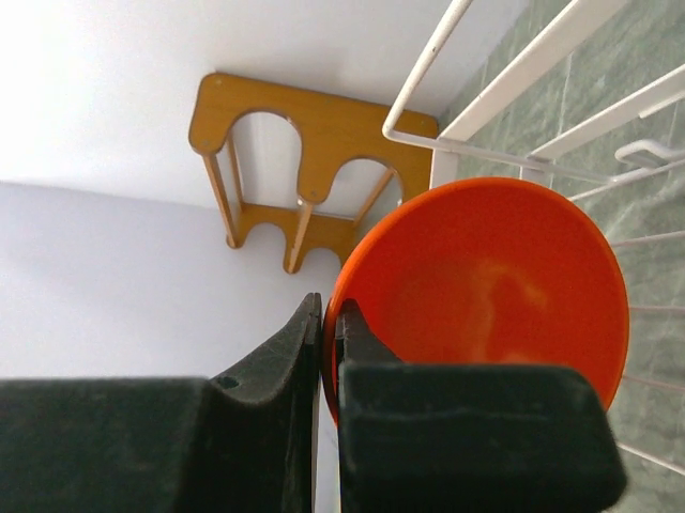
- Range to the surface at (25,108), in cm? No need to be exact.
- Approx. 63cm.
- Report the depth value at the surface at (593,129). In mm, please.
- Approx. 188mm.
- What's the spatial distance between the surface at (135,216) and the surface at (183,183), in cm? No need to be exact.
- Approx. 19cm.
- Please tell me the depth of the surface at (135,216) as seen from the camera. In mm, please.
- Approx. 972mm.
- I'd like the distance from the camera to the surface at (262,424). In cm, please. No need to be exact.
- Approx. 4cm.
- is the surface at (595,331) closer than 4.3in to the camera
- No.
